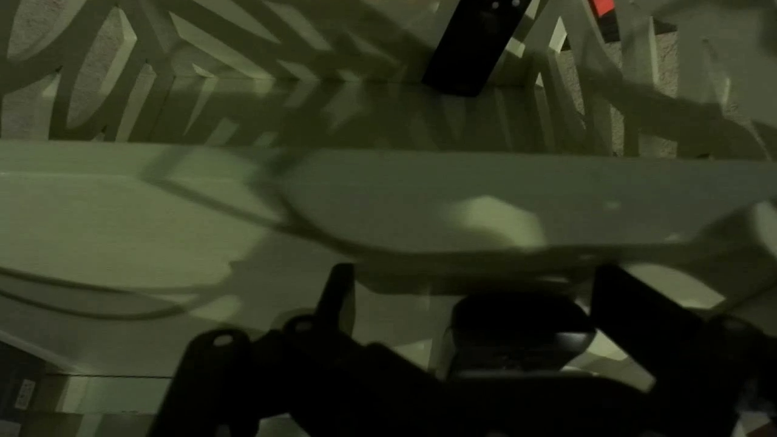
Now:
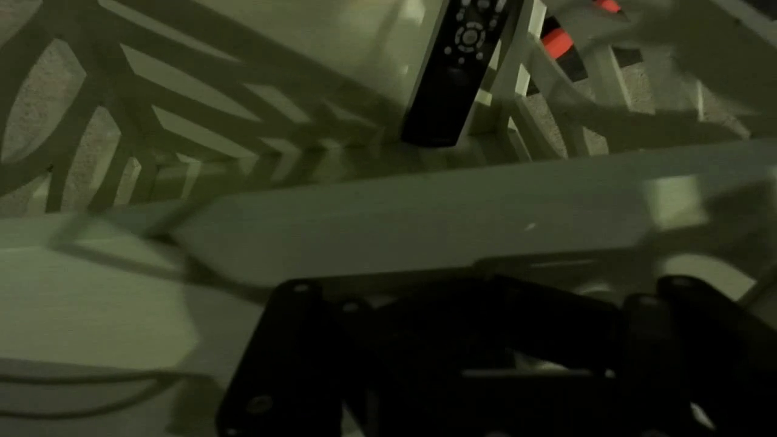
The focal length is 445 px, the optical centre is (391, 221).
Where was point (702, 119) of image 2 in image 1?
[724, 115]
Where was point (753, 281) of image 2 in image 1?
[722, 297]
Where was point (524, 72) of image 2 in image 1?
[561, 26]
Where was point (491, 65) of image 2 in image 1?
[529, 13]
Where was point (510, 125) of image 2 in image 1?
[537, 81]
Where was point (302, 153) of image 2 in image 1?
[320, 82]
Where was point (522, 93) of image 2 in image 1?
[556, 49]
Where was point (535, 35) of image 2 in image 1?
out of view
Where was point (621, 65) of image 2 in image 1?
[657, 35]
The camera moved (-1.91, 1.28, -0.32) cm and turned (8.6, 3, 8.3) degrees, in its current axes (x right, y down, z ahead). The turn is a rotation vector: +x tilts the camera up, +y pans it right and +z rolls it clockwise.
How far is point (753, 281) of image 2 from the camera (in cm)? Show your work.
Same point in image 1: (722, 297)
Lens distortion: small
Corrected for the turn = (722, 297) rotated by (-8.6, -3, -8.3) degrees = (708, 316)
Parallax in x = 708 - 753 = -45 px
Pixels from centre = 708 - 391 = 317 px
Depth = (focal length * move right - pixels from centre * move ahead) / parallax = (445 * (-1.91) - 317 * (-0.32)) / (-45) = (-849.95 - (-101.44)) / (-45) = -748.51 / (-45) = 16.6 cm
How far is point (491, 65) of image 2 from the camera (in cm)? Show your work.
Same point in image 1: (529, 13)
Lens distortion: small
Corrected for the turn = (529, 13) rotated by (-8.6, -3, -8.3) degrees = (472, 77)
Parallax in x = 472 - 491 = -19 px
Pixels from centre = 472 - 391 = 81 px
Depth = (focal length * move right - pixels from centre * move ahead) / parallax = (445 * (-1.91) - 81 * (-0.32)) / (-19) = (-849.95 - (-25.92)) / (-19) = -824.03 / (-19) = 43.4 cm
